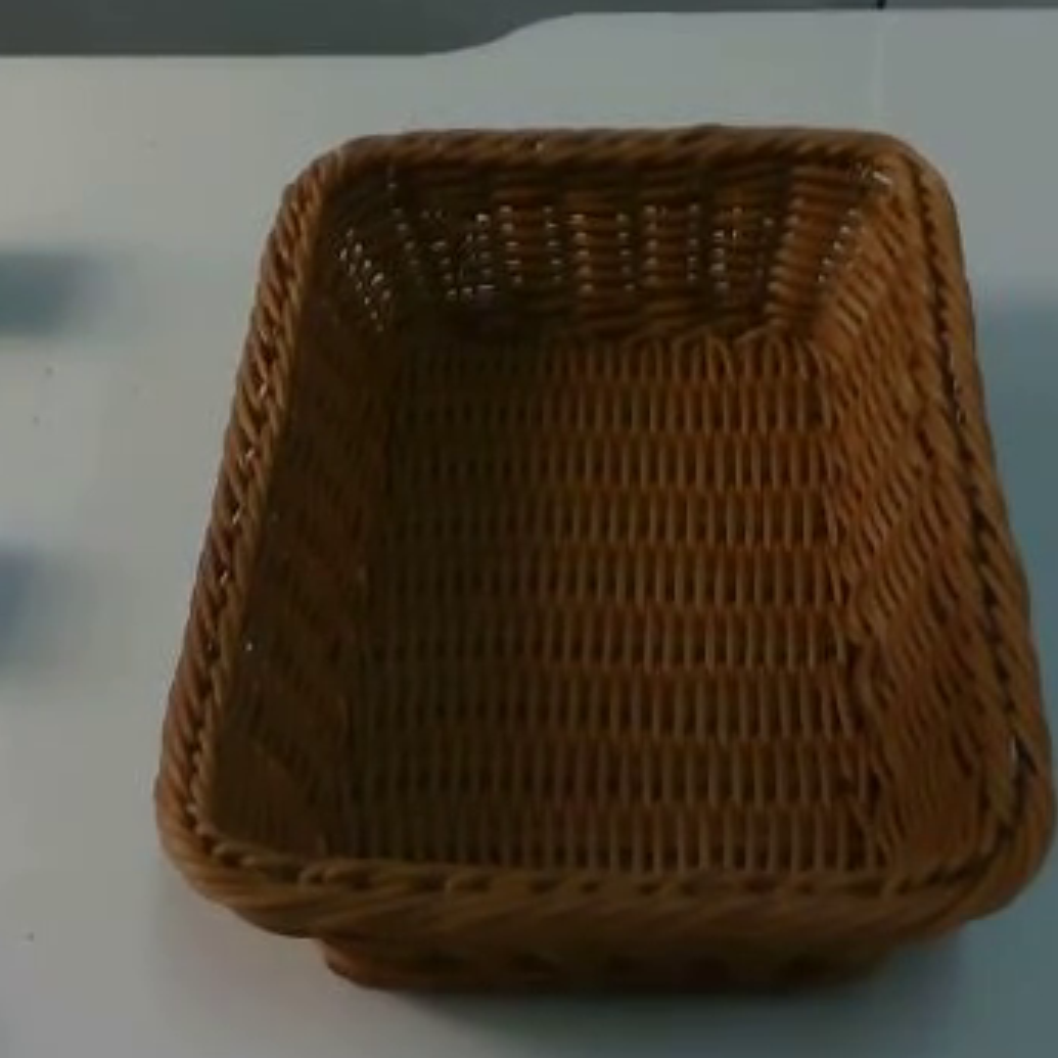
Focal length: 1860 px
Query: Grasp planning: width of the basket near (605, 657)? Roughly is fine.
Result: Approx. 8 in
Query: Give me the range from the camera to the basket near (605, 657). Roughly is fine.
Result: Approx. 20 in
